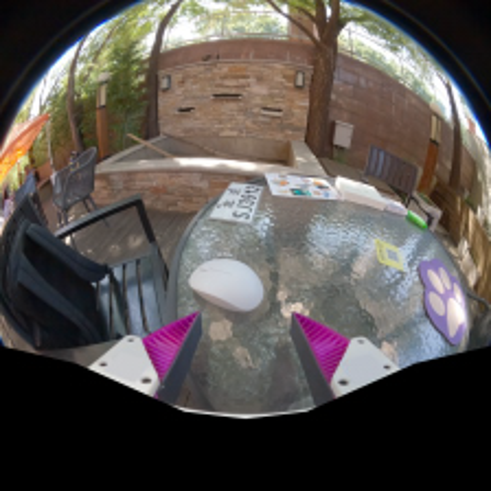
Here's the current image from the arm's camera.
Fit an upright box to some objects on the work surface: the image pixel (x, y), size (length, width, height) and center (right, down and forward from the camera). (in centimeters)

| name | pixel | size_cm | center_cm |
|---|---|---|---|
| white computer mouse | [229, 283] | [9.0, 5.5, 3.5] | [-2.3, 5.1, 23.2] |

